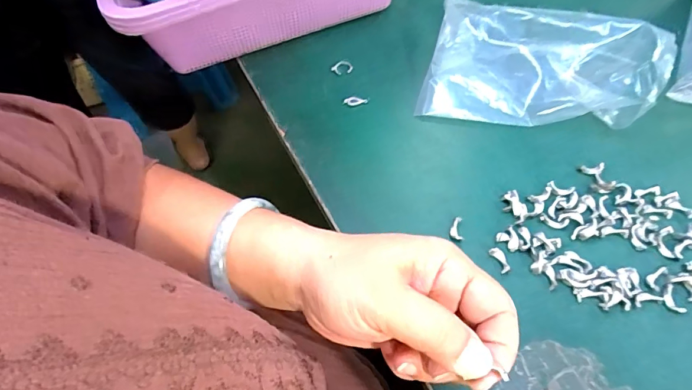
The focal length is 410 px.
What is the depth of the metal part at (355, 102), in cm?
38.4
